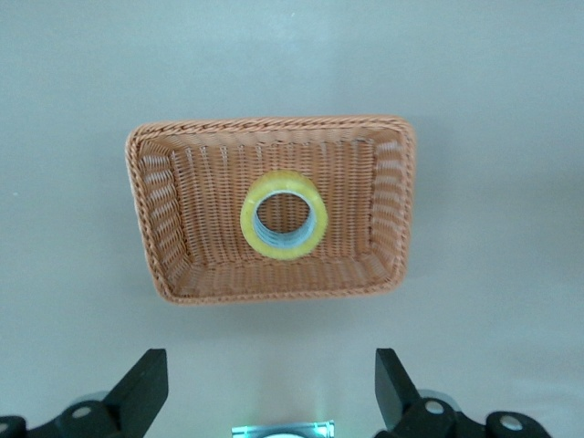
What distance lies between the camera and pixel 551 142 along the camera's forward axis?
49.9 cm

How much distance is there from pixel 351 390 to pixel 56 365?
50.5 centimetres

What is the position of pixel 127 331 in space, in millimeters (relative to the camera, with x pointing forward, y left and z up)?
(563, 269, -174)

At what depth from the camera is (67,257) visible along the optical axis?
0.512 meters

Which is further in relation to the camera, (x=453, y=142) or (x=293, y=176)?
(x=453, y=142)

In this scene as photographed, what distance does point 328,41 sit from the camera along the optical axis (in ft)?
1.423

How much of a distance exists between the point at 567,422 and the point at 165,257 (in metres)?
0.840

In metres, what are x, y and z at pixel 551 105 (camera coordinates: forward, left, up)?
(0.481, -0.352, 0.161)

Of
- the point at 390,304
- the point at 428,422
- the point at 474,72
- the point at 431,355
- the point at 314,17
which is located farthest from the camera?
the point at 431,355

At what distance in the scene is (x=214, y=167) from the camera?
0.472 m

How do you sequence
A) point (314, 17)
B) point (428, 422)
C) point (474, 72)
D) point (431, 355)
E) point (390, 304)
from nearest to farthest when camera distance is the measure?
point (428, 422) < point (314, 17) < point (474, 72) < point (390, 304) < point (431, 355)

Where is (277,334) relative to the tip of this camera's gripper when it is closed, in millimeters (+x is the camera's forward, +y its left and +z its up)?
(420, 18, -122)

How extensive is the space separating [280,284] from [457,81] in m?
0.361

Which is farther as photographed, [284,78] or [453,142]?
[453,142]

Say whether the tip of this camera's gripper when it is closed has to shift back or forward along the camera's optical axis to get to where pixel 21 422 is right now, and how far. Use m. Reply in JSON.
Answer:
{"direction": "back", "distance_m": 0.066}

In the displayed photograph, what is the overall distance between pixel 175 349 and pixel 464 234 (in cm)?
49.9

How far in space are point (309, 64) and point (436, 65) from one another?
164mm

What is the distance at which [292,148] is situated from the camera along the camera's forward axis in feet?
1.543

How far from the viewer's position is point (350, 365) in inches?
24.32

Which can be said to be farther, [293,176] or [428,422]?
[293,176]

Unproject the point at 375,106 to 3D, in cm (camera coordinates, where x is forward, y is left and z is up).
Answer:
(46.5, -10.6, 15.4)

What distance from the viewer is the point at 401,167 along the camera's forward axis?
0.437 m

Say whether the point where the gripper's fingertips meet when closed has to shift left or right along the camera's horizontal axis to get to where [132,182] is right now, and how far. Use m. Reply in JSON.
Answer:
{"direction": "left", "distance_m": 0.180}

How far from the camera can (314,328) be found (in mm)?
585

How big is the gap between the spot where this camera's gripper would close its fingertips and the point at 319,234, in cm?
30.8

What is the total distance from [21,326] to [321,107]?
1.848 ft

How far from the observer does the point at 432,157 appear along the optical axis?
49.5cm
